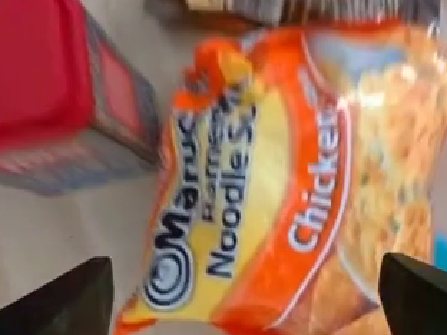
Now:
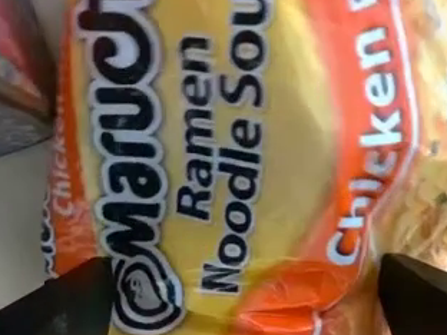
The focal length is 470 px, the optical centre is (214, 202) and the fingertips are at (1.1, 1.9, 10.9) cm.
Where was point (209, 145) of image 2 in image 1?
[213, 175]
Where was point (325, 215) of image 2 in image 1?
[286, 212]
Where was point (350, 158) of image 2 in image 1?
[303, 178]
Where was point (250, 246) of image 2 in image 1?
[239, 237]
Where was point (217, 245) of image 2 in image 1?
[219, 238]
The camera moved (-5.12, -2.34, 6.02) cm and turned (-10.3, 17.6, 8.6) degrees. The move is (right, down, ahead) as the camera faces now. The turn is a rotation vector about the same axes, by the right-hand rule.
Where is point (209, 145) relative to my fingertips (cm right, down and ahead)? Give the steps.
In image 1: (213, 175)
Lens distortion: small
Corrected for the turn = (213, 175) rotated by (10.3, -17.6, -8.6) degrees = (51, 96)
Parallax in x = 51 - 209 = -158 px
Pixels from centre = 51 - 214 = -163 px
Depth = (focal length × move right - pixels from centre × move ahead) / parallax = (470 × (-5.12) - (-163) × 6.02) / (-158) = (-2406.4 - (-981.26)) / (-158) = -1425.14 / (-158) = 9.0 cm
Right of the camera = (x - centre x) × depth / focal length = (209 - 214) × 9.0 / 470 = -0.1 cm
Down from the camera = (y - centre y) × depth / focal length = (145 - 202) × 9.0 / 470 = -1.1 cm
Offset = (right, down, depth) - fingertips = (-0.1, -1.1, 9.0) - (1.1, 1.9, 10.9) = (-1.2, -3.0, -1.9) cm
If I closed now, would that point be between the fingertips? no
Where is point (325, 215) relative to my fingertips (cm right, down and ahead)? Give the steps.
In image 1: (286, 212)
Lens distortion: small
Corrected for the turn = (286, 212) rotated by (10.3, -17.6, -8.6) degrees = (135, 126)
Parallax in x = 135 - 325 = -190 px
Pixels from centre = 135 - 214 = -79 px
Depth = (focal length × move right - pixels from centre × move ahead) / parallax = (470 × (-5.12) - (-79) × 6.02) / (-190) = (-2406.4 - (-475.58)) / (-190) = -1930.82 / (-190) = 10.2 cm
Right of the camera = (x - centre x) × depth / focal length = (325 - 214) × 10.2 / 470 = 2.4 cm
Down from the camera = (y - centre y) × depth / focal length = (215 - 202) × 10.2 / 470 = 0.3 cm
Offset = (right, down, depth) - fingertips = (2.4, 0.3, 10.2) - (1.1, 1.9, 10.9) = (1.3, -1.6, -0.7) cm
If I closed now, would that point be between the fingertips? maybe
